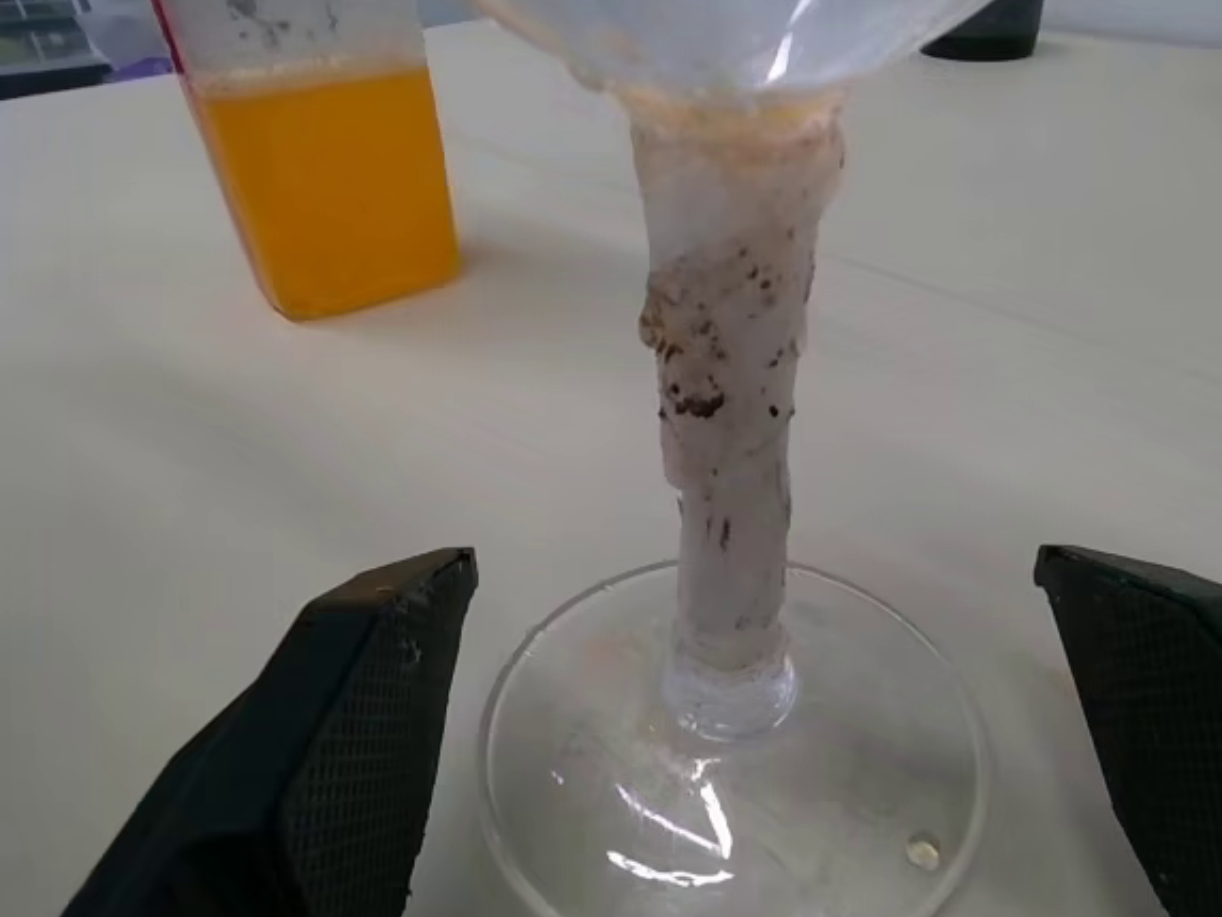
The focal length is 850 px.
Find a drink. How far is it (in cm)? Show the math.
Pixel: (330, 161)
Edges: (306, 68), (352, 309)
Size in pixels = √((352 − 306)² + (309 − 68)²) = 245 px
True size ≈ 6.5 cm
Depth = focal length × true size / size in pixels = 850 × 6.5 / 245 = 22.6 cm
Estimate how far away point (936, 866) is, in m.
0.104
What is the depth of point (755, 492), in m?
0.088
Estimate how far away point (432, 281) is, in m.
0.260
